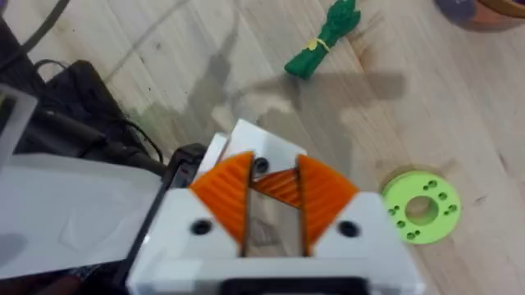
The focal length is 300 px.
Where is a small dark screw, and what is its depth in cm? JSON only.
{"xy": [349, 229], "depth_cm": 12.3}
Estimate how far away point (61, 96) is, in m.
0.388
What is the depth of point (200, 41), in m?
0.366
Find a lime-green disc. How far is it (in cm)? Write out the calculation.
Position in the image: (423, 229)
Edge pixels: (406, 172), (440, 239)
Size in the image = √((440 - 406)² + (239 - 172)²) = 75 px
Real size ≈ 9.2 cm
Depth = focal length × real size / size in the image = 300 × 9.2 / 75 = 36.8 cm
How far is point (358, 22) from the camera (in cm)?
34.3
